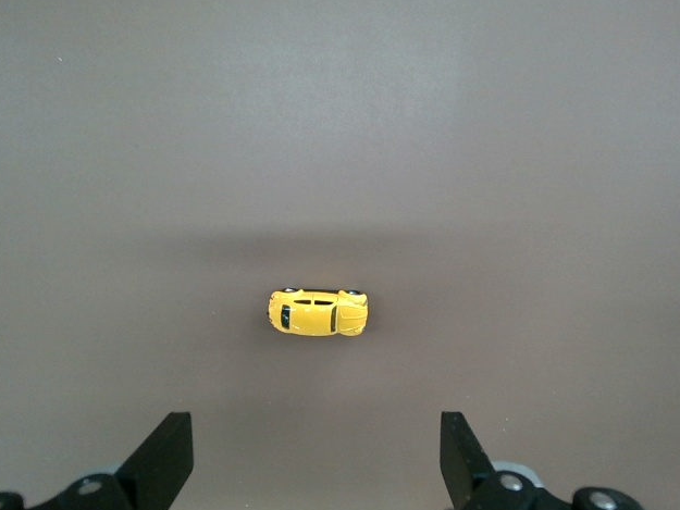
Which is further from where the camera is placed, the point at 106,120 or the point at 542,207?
the point at 542,207

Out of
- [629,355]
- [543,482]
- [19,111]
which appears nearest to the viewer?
[19,111]

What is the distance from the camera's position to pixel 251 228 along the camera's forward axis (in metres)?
0.44

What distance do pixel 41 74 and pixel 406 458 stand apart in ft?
1.86

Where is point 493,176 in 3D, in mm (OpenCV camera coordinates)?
(159, -81, 435)

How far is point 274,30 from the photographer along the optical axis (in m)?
0.39

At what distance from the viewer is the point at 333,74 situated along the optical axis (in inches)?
15.95

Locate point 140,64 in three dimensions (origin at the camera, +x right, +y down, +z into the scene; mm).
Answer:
(-186, -178, 396)

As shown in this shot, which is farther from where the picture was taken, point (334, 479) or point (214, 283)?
point (334, 479)

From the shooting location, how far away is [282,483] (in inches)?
20.35

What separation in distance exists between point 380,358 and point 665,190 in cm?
35.9

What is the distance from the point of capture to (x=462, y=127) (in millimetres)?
422

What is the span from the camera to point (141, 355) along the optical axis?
46.8 cm

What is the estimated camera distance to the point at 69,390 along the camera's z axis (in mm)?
474

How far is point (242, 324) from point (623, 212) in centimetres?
43.4

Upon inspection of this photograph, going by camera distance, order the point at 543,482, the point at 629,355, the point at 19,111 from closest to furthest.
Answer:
the point at 19,111 → the point at 629,355 → the point at 543,482

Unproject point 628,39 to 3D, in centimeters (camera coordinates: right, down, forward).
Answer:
(28.1, -21.0, 40.9)

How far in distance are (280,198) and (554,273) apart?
31.1 centimetres

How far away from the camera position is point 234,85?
40.4 cm

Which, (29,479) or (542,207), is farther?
(29,479)

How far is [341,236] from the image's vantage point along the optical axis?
445 millimetres

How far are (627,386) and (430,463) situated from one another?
0.26 m

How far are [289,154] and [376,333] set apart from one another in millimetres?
215
